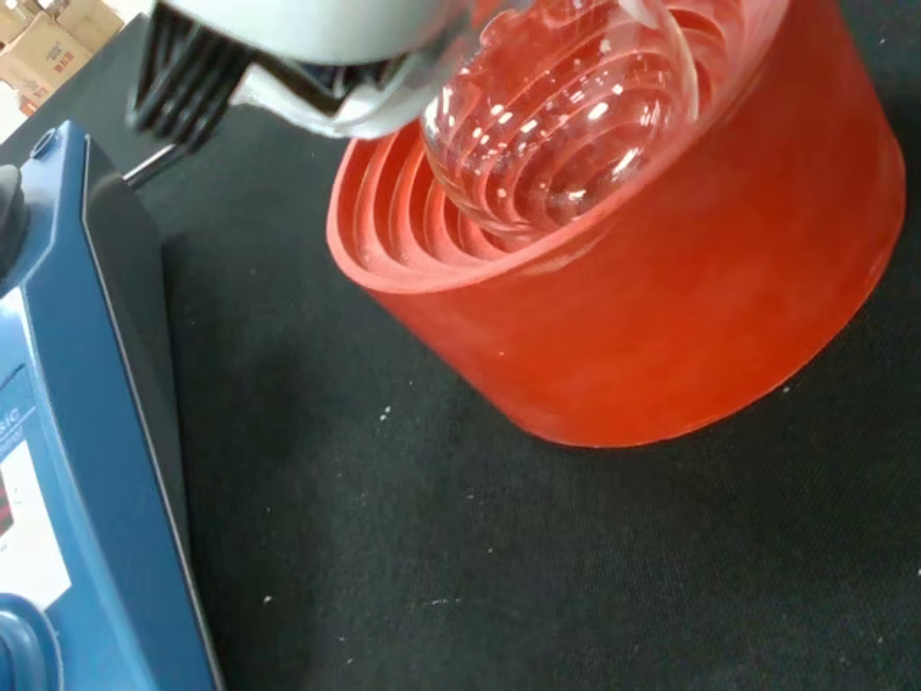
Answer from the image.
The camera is 120 millimeters above the work surface.
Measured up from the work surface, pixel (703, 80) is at 32 millimeters.
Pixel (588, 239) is 47 millimeters above the work surface.
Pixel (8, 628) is 41 millimeters above the work surface.
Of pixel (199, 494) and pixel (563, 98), pixel (199, 494) is lower.
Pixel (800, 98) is 38 millimeters above the work surface.
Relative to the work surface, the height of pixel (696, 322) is 23 millimeters.
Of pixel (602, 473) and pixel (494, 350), pixel (602, 473) is lower.
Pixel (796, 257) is 20 millimeters above the work surface.
